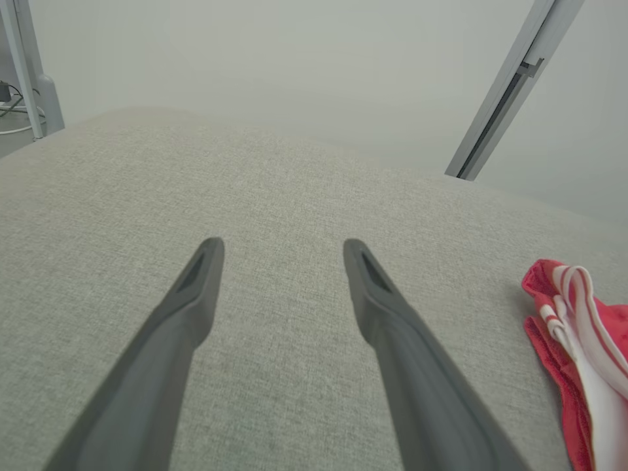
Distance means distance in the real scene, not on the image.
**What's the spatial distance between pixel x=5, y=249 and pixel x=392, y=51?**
64.5 centimetres

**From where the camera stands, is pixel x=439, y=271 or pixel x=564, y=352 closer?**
pixel x=564, y=352

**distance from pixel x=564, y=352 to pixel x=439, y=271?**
8.9 centimetres

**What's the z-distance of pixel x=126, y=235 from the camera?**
21.9 centimetres

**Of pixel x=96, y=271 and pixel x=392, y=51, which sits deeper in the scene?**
pixel x=392, y=51

